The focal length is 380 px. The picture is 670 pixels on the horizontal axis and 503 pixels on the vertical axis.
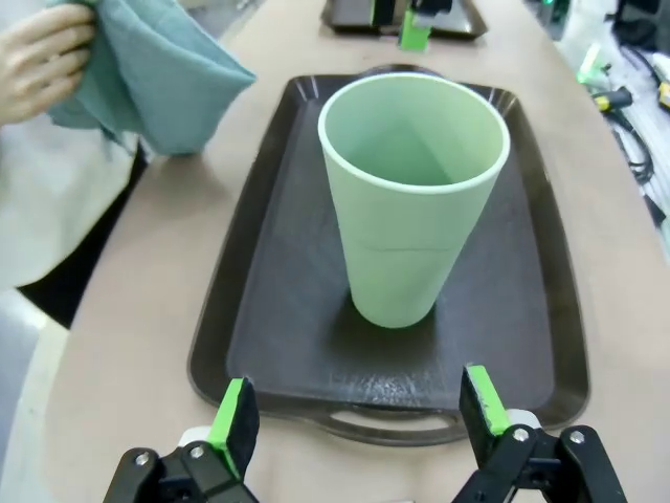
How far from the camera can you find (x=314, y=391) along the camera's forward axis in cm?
25.5

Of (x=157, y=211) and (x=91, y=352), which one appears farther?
(x=157, y=211)

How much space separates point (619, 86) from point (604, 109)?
0.583ft

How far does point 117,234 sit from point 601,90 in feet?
3.377

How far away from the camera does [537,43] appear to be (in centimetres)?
55.6

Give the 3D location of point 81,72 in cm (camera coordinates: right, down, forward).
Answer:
(-20.4, -14.8, 23.3)

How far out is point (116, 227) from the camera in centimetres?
35.5

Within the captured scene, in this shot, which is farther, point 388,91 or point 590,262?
point 590,262

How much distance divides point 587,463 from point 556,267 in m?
0.249

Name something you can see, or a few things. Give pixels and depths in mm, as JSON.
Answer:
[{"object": "teal mat", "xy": [156, 72], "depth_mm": 263}, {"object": "green tumbler", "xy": [412, 199], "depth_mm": 143}]

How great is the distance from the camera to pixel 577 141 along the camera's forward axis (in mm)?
398

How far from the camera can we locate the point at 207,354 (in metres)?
0.257

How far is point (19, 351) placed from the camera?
1.175m

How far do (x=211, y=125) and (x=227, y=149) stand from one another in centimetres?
6.4

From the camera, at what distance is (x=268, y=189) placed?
36.0 cm

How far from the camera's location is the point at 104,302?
0.306 m

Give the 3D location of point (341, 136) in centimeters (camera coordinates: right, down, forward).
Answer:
(0.3, -6.2, 19.1)

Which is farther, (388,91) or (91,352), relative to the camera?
(91,352)
